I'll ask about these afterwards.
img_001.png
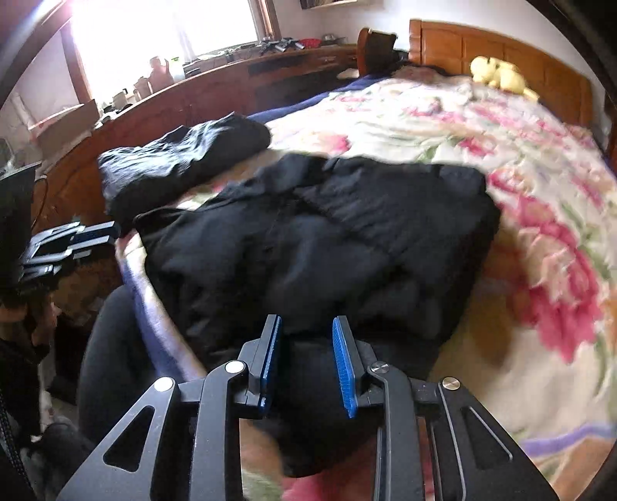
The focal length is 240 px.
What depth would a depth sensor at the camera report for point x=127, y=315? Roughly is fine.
The camera is separated from point x=127, y=315 by 15 centimetres.
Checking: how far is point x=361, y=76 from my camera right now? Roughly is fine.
The photo places point x=361, y=76 at a depth of 102 centimetres.
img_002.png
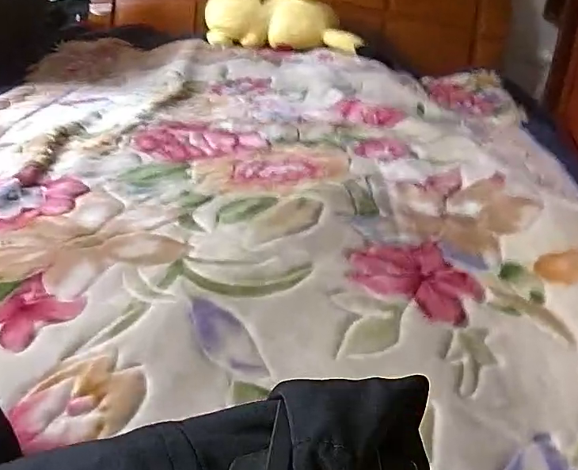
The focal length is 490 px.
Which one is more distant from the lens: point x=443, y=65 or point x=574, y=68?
Ranking point x=443, y=65 and point x=574, y=68 by depth, the farther comes out as point x=443, y=65.
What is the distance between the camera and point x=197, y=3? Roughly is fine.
Looking through the camera, point x=197, y=3 is about 149 centimetres away.
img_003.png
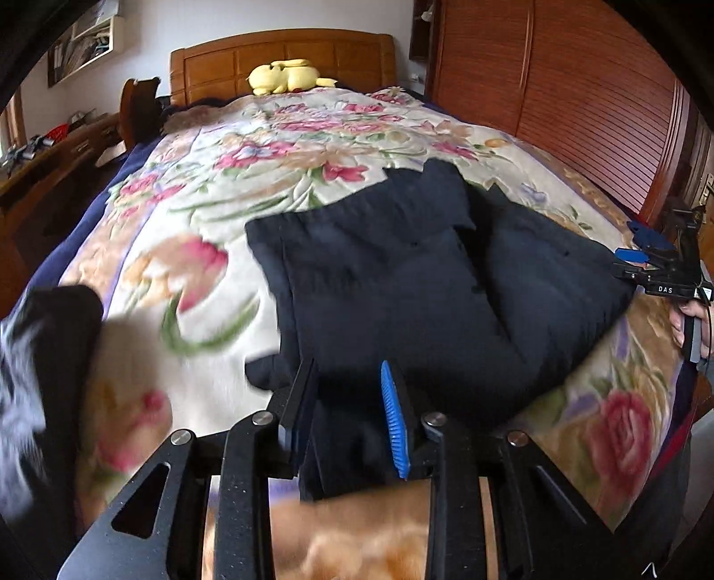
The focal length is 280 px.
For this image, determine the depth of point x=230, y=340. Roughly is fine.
Along the camera's viewing axis, point x=230, y=340 is 21 centimetres out.
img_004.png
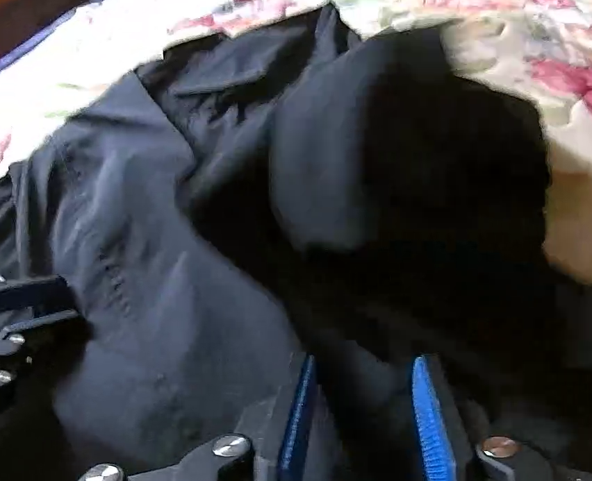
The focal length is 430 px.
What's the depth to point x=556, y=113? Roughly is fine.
Point x=556, y=113 sits 31 centimetres from the camera.
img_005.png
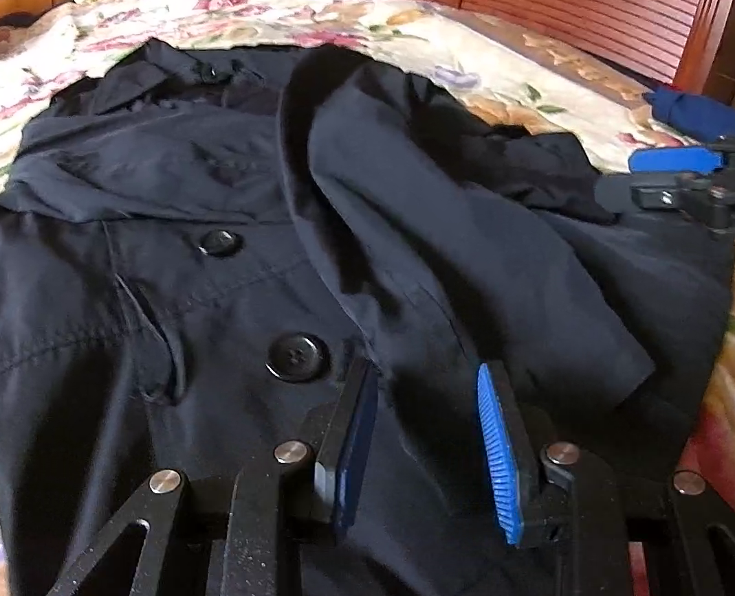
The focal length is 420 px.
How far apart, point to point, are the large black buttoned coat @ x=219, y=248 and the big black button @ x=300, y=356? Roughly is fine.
As the crow flies, the large black buttoned coat @ x=219, y=248 to the big black button @ x=300, y=356 is 9 centimetres.
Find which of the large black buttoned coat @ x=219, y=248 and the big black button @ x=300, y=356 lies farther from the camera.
From the camera's viewpoint, the farther of the large black buttoned coat @ x=219, y=248 and the big black button @ x=300, y=356 is the large black buttoned coat.
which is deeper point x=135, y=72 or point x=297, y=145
Of point x=135, y=72 and point x=297, y=145, the more distant from the viewpoint is point x=135, y=72.
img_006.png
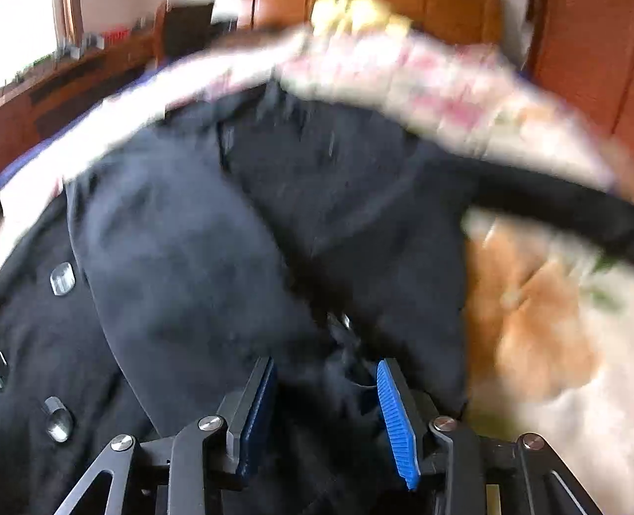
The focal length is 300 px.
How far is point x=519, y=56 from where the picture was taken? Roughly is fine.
The photo places point x=519, y=56 at a depth of 110 centimetres.
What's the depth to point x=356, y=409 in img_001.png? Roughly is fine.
The scene depth at point x=356, y=409 in img_001.png is 6 centimetres.
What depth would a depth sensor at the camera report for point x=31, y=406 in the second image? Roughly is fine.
Measured from the camera, point x=31, y=406 in the second image is 33 centimetres away.
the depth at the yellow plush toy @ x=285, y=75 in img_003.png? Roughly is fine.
Seen from the camera, the yellow plush toy @ x=285, y=75 in img_003.png lies at a depth of 102 centimetres.
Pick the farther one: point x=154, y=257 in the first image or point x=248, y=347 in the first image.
Between point x=248, y=347 in the first image and point x=154, y=257 in the first image, the one that lies farther from the camera is point x=154, y=257 in the first image.
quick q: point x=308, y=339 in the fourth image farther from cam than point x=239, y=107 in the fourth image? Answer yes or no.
no
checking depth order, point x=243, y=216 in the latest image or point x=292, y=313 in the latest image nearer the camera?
Out of point x=243, y=216 in the latest image and point x=292, y=313 in the latest image, closest to the camera is point x=292, y=313 in the latest image.
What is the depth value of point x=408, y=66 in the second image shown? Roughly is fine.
Looking through the camera, point x=408, y=66 in the second image shown is about 151 centimetres away.
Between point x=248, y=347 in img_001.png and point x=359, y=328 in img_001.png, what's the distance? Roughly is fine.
Taking depth into account, point x=248, y=347 in img_001.png and point x=359, y=328 in img_001.png are 7 centimetres apart.
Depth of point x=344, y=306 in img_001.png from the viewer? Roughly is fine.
Relative to the camera, point x=344, y=306 in img_001.png sits at a depth of 13 centimetres.
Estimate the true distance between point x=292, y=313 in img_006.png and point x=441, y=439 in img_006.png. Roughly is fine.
Point x=292, y=313 in img_006.png and point x=441, y=439 in img_006.png sit about 11 centimetres from each other.
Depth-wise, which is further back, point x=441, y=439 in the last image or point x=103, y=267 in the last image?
Between point x=441, y=439 in the last image and point x=103, y=267 in the last image, the object deeper in the scene is point x=103, y=267 in the last image.
